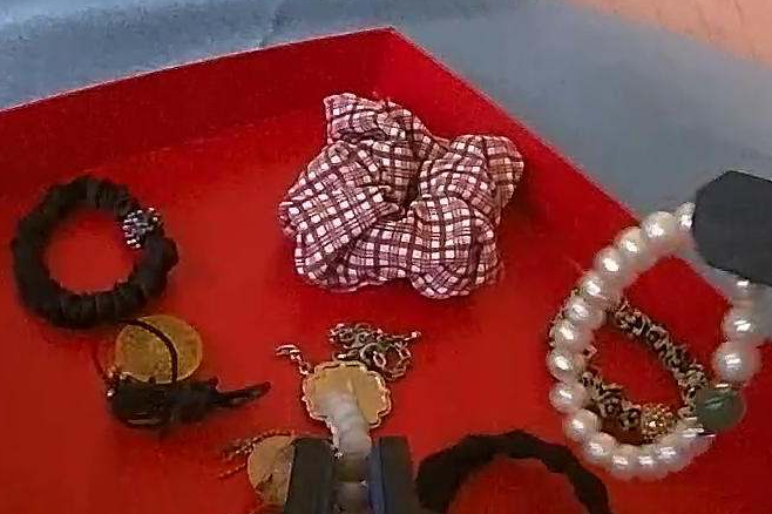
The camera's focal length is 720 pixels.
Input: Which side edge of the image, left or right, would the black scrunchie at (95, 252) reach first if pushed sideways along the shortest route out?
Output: Left.
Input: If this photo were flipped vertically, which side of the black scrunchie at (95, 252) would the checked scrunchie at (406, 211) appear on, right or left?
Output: Right.
